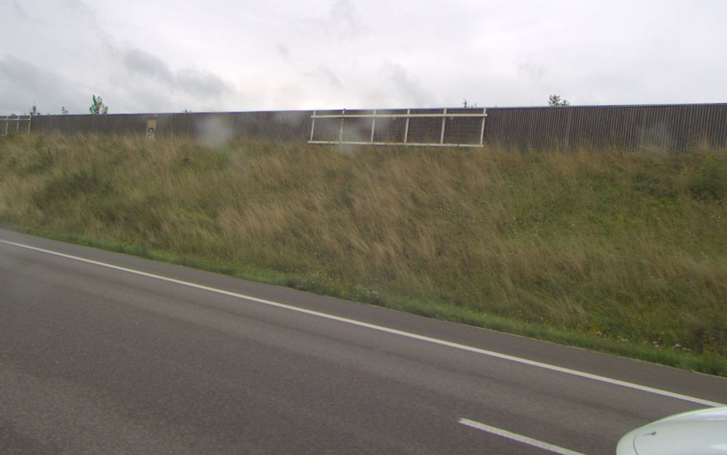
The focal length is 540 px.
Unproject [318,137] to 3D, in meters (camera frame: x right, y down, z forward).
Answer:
(-2.59, -5.01, 31.17)

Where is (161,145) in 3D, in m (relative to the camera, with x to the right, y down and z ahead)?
(-13.19, -5.14, 35.33)

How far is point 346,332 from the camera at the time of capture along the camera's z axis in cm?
880

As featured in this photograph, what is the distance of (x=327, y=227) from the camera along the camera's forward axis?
2133 cm

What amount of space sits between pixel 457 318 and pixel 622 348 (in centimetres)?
367

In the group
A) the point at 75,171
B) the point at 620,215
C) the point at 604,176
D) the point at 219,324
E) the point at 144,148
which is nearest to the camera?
the point at 219,324

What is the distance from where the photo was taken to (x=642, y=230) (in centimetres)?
1747

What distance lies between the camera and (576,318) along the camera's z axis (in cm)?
1420

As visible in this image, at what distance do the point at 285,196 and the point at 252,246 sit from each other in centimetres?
438

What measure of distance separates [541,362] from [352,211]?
573 inches

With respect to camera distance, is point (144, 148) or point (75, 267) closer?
point (75, 267)

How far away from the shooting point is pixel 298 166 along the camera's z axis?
2758cm

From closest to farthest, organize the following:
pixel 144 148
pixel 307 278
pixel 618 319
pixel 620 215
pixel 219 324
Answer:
pixel 219 324 < pixel 618 319 < pixel 307 278 < pixel 620 215 < pixel 144 148

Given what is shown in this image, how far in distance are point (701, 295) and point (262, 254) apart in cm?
1452

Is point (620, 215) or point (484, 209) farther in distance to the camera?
point (484, 209)

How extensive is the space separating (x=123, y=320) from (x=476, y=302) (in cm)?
1067

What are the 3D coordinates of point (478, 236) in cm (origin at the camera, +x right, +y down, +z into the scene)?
(402, 31, 1864)

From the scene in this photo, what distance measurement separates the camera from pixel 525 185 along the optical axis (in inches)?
840

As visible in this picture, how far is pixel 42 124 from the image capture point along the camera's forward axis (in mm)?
47612

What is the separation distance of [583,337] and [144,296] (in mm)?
9412

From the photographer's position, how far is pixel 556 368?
818 centimetres

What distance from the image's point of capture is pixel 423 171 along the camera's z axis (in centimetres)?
2438

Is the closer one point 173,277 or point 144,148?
point 173,277
